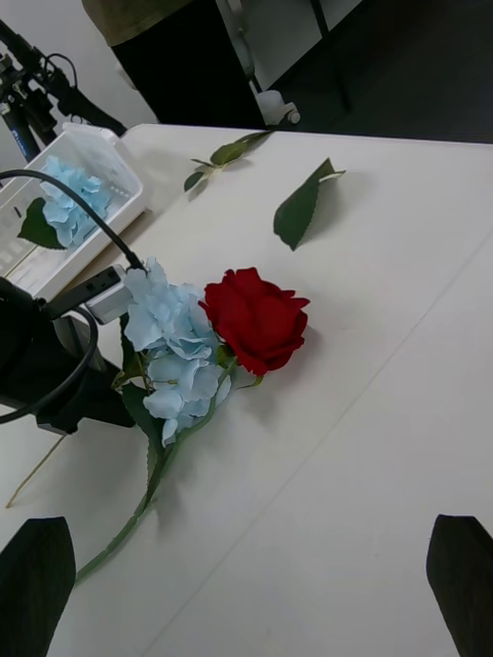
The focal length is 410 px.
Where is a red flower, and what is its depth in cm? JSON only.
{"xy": [262, 326], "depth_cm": 30.3}
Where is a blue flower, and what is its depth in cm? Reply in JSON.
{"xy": [71, 224], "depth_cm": 62.4}
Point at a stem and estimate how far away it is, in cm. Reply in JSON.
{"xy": [36, 468], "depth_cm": 41.3}
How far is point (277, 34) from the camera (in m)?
2.347
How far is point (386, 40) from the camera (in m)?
2.153
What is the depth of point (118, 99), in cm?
211.9
